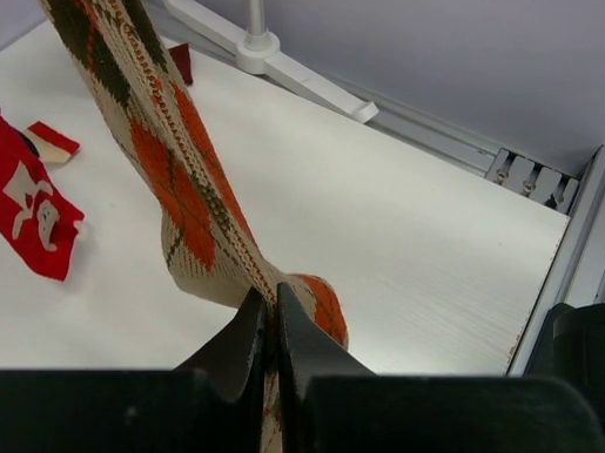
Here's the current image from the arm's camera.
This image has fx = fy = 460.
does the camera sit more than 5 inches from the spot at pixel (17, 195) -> yes
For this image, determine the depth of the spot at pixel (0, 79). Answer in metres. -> 0.567 metres
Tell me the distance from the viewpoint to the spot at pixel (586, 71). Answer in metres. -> 0.468 metres
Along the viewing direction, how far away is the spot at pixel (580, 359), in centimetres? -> 25.2 centimetres
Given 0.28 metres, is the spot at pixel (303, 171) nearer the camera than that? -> no
